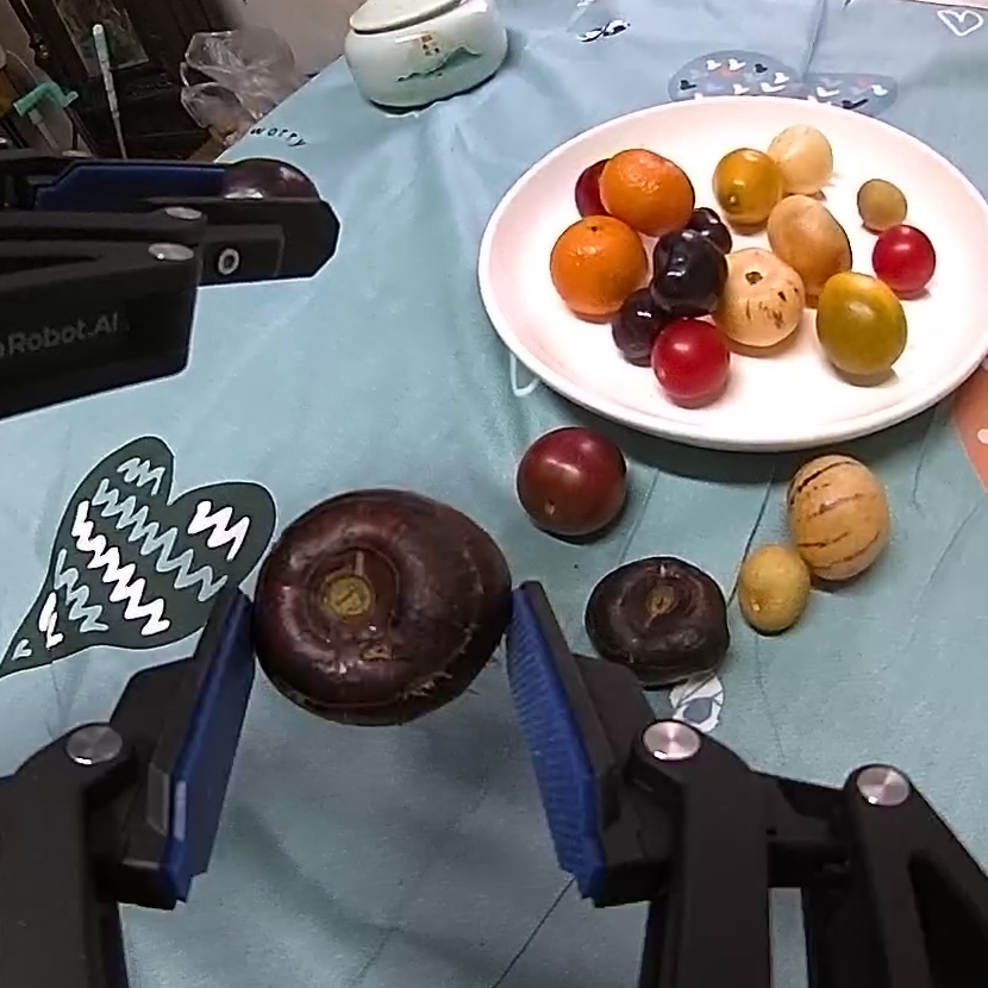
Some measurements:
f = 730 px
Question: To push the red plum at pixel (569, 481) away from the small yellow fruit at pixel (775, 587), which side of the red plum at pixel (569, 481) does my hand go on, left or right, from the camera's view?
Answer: right

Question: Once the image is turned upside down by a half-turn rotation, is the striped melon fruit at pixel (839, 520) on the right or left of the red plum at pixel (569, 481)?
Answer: left

